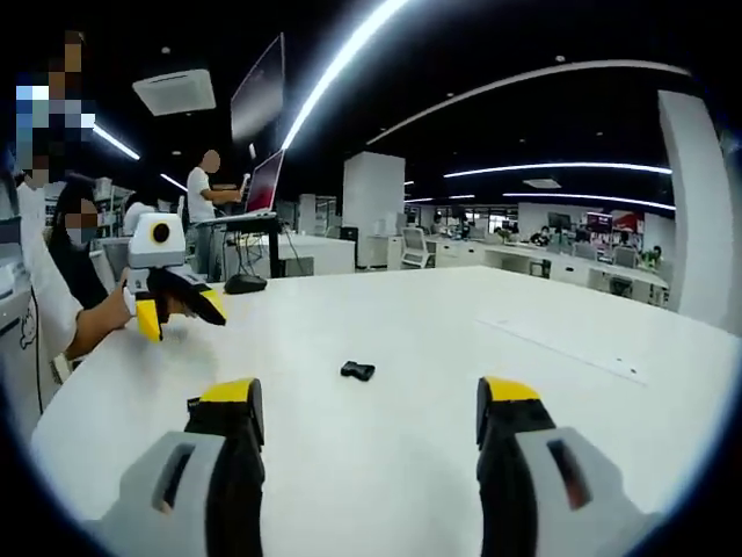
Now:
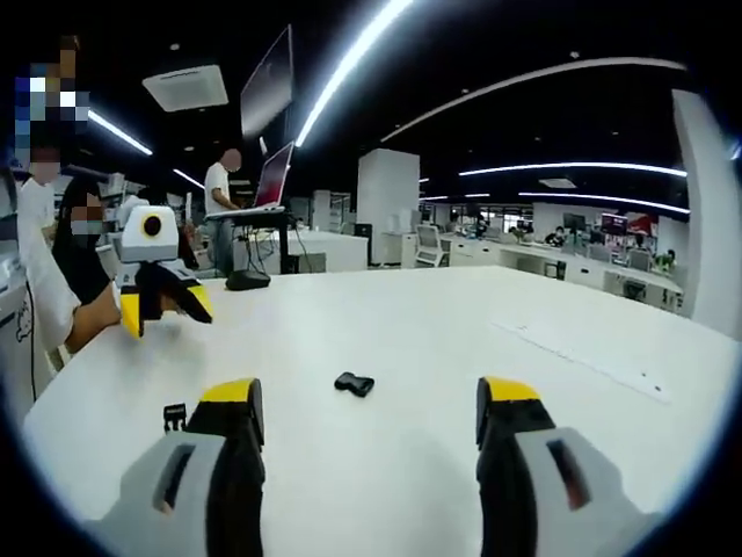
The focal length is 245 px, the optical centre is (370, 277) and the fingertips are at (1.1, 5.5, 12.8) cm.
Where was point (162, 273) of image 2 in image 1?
[172, 278]
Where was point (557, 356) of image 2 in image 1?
[548, 350]
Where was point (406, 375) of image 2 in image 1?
[399, 373]
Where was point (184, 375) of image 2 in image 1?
[195, 375]
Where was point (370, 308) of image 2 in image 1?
[363, 308]
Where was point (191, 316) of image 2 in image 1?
[204, 318]
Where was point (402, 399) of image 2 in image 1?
[397, 397]
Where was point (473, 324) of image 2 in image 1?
[459, 320]
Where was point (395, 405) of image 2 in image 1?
[391, 403]
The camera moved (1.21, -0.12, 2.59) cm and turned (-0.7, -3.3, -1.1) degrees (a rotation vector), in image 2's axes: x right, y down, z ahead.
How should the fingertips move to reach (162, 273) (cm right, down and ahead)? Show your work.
Same point in image 1: (172, 278)
Lens distortion: too large to triangulate
Depth by eye ≈ 20.4 cm
Right of the camera ≈ -23.5 cm
Down from the camera ≈ -0.5 cm
Offset = (right, down, depth) - fingertips = (-23.5, -0.5, 20.4) - (1.1, 5.5, 12.8) = (-24.6, -6.0, 7.6) cm
Between the fingers? no
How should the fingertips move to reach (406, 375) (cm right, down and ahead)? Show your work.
Same point in image 1: (399, 373)
Lens distortion: small
Without the rotation = (399, 373) rotated by (0.7, 3.3, 1.1) degrees = (411, 371)
Shift in x = 411 - 406 = 5 px, too small to triangulate
Depth by eye ≈ 20.7 cm
Right of the camera ≈ 3.3 cm
Down from the camera ≈ 8.8 cm
Offset = (right, down, depth) - fingertips = (3.3, 8.8, 20.7) - (1.1, 5.5, 12.8) = (2.2, 3.3, 7.9) cm
Between the fingers? no
